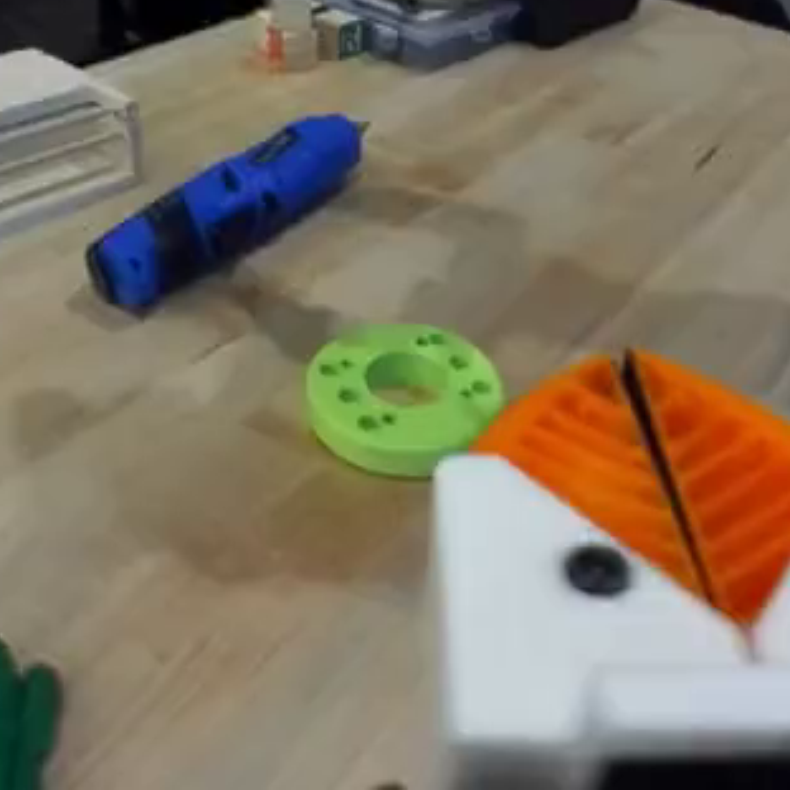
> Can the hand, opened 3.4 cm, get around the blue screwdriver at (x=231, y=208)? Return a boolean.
False
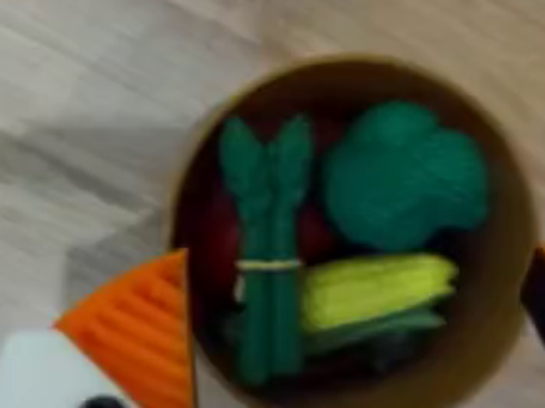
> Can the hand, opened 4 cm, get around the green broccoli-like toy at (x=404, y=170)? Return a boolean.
False
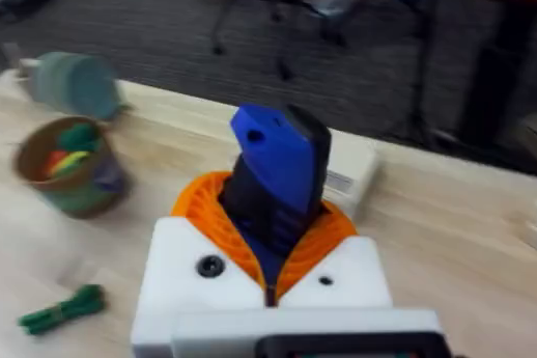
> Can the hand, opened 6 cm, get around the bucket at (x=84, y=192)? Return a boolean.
False
